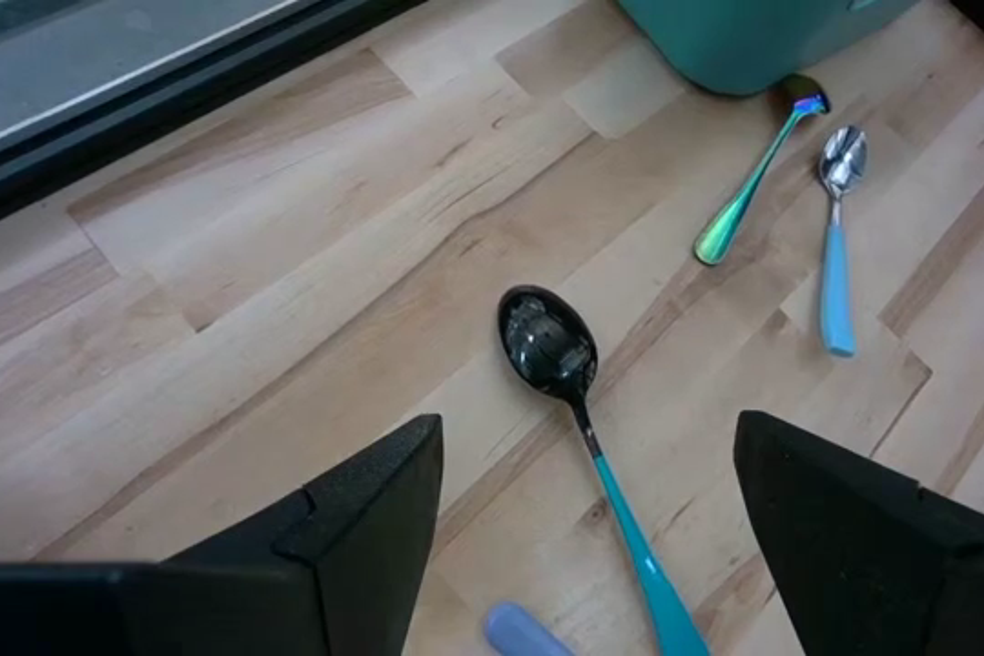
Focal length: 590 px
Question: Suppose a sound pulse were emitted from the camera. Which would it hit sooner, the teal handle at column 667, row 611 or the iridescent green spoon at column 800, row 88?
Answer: the teal handle

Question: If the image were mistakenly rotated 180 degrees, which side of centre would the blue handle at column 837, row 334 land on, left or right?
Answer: left

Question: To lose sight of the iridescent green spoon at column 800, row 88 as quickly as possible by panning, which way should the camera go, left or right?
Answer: left

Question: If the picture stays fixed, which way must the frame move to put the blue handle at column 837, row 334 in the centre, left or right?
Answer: right

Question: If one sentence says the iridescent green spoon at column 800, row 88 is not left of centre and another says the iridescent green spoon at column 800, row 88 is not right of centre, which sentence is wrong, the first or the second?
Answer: the second

